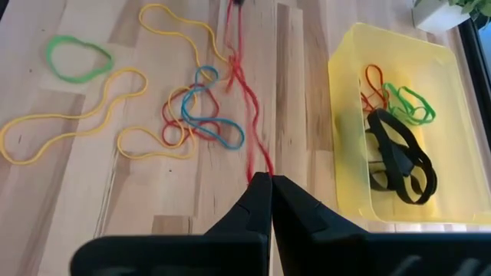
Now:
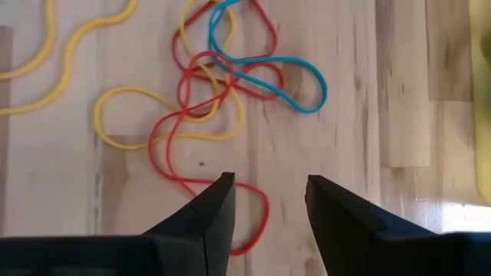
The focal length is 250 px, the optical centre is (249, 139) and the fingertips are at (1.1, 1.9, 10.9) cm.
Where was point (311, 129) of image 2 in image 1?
[234, 159]
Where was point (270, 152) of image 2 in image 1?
[209, 169]
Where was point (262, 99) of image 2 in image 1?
[208, 139]
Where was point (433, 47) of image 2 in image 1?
[310, 121]
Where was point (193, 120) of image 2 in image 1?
[169, 146]
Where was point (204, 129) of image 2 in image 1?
[174, 152]
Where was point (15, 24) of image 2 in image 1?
[87, 93]
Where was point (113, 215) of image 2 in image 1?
[118, 193]
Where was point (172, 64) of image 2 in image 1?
[161, 118]
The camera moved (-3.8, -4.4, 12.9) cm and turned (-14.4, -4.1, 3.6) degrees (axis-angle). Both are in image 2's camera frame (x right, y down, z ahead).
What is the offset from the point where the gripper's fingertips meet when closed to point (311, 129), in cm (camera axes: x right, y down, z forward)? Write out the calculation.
Match in image 1: (234, 159)
Lens distortion: small
Corrected for the turn = (234, 159) rotated by (14.4, 4.1, -3.6) degrees = (251, 96)
Disparity in x = 251 - 311 = -60 px
Pixels from centre = 251 - 249 = 2 px
Depth = (focal length * move right - pixels from centre * move ahead) / disparity = (250 * (-3.8) - 2 * 12.9) / (-60) = (-950 - 25.8) / (-60) = -975.8 / (-60) = 16.3 cm
Right of the camera = (x - centre x) * depth / focal length = (311 - 249) * 16.3 / 250 = 4.0 cm
Down from the camera = (y - centre y) * depth / focal length = (129 - 139) * 16.3 / 250 = -0.7 cm
Offset = (right, down, depth) - fingertips = (4.0, -0.7, 16.3) - (1.1, 1.9, 10.9) = (2.9, -2.6, 5.4) cm
If I closed now, would that point be between the fingertips? no
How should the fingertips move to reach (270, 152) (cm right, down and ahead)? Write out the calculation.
Match in image 1: (209, 169)
Lens distortion: small
Corrected for the turn = (209, 169) rotated by (14.4, 4.1, -3.6) degrees = (227, 108)
Disparity in y = 108 - 152 = -44 px
Pixels from centre = 108 - 139 = -31 px
Depth = (focal length * move down - pixels from centre * move ahead) / disparity = (250 * (-4.4) - (-31) * 12.9) / (-44) = (-1100 - (-399.9)) / (-44) = -700.1 / (-44) = 15.9 cm
Right of the camera = (x - centre x) * depth / focal length = (270 - 249) * 15.9 / 250 = 1.3 cm
Down from the camera = (y - centre y) * depth / focal length = (152 - 139) * 15.9 / 250 = 0.8 cm
Offset = (right, down, depth) - fingertips = (1.3, 0.8, 15.9) - (1.1, 1.9, 10.9) = (0.2, -1.1, 5.0) cm
If I closed now, would that point be between the fingertips? no
